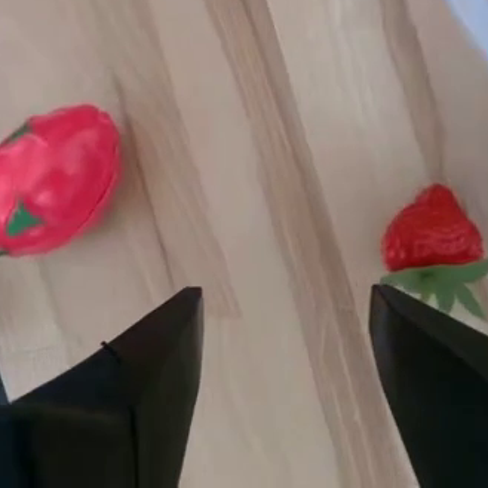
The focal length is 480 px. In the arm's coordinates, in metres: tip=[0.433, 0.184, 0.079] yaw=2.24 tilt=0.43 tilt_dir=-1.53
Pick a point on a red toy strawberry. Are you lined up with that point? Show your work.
Red toy strawberry: at (433, 249)
Spot straight below the gripper: (340, 250)
Error right in the image ≈ 0.032 m
Error up in the image ≈ 0.007 m
Image right, in the arm's axes = (cos(yaw), sin(yaw)) = (cos(2.24), sin(2.24)) = (-0.620, 0.784)
Image up, in the arm's axes = (-sin(yaw), cos(yaw)) = (-0.784, -0.620)
Move = error right × image right + error up × image up = 0.032 × (-0.620, 0.784) + 0.007 × (-0.784, -0.620) = (-0.025, 0.021) m
Target = tip + move = (0.433, 0.184) + (-0.025, 0.021) = (0.408, 0.205) m
Length of the move = √((-0.025)² + 0.021²) = 0.033 m
Lined up (within 0.02 m)? 0.033 ≥ 0.02, so no
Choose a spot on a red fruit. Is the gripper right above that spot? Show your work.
Red fruit: at (48, 174)
Spot straight below the gripper: (340, 250)
Error right in the image ≈ -0.099 m
Error up in the image ≈ 0.028 m
Image right, in the arm's axes = (cos(yaw), sin(yaw)) = (cos(2.24), sin(2.24)) = (-0.620, 0.784)
Image up, in the arm's axes = (-sin(yaw), cos(yaw)) = (-0.784, -0.620)
Move = error right × image right + error up × image up = -0.099 × (-0.620, 0.784) + 0.028 × (-0.784, -0.620) = (0.039, -0.095) m
Target = tip + move = (0.433, 0.184) + (0.039, -0.095) = (0.472, 0.089) m
Length of the move = √(0.039² + (-0.095)²) = 0.103 m
Lined up (within 0.02 m)? 0.103 ≥ 0.02, so no
